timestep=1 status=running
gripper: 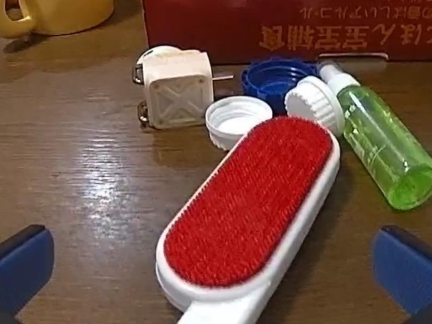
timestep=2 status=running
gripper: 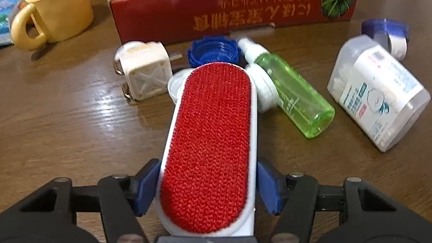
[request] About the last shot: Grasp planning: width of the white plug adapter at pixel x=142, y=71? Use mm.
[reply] 44 mm
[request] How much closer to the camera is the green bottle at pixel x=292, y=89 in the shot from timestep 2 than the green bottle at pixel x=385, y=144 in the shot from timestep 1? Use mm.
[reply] 45 mm
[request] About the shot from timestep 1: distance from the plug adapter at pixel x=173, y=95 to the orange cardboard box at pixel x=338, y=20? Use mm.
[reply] 144 mm
